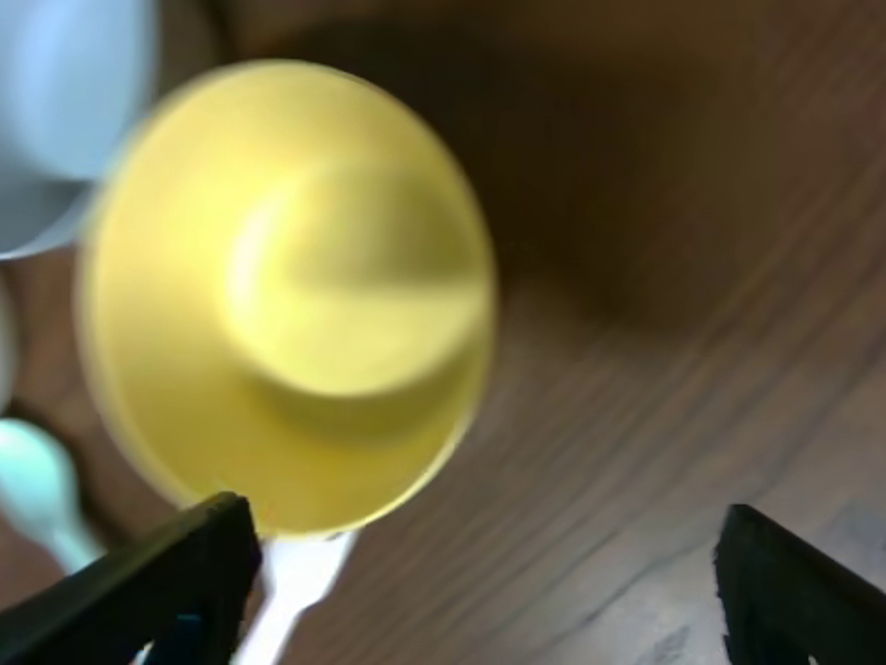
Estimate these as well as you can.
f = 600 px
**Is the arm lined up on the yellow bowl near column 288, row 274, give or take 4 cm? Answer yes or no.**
no

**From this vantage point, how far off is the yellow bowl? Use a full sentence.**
Relative to the camera, the yellow bowl sits at a depth of 20 cm.

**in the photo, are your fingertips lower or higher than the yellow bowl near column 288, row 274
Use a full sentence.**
The fingertips are lower in the photo.

